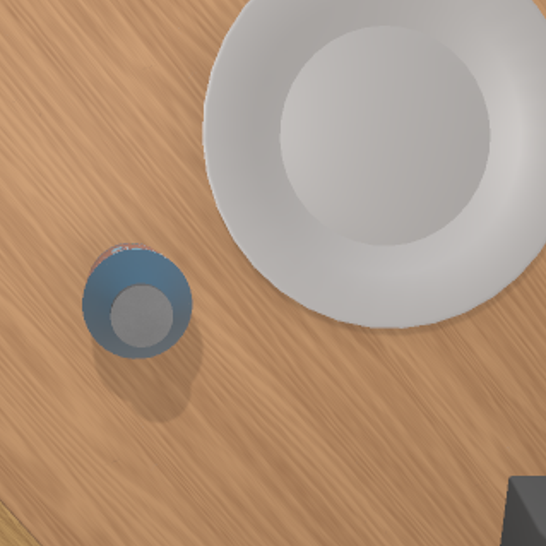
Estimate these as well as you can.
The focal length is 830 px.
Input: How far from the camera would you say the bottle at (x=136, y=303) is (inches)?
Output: 15.6 inches
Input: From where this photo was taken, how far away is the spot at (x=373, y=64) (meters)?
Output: 0.591 meters
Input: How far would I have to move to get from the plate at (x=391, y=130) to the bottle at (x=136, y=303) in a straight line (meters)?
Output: 0.275 meters
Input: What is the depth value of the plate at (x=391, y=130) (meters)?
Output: 0.596 meters
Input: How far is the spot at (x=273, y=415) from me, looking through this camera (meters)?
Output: 0.598 meters
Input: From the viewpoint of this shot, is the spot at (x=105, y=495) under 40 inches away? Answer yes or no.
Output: yes
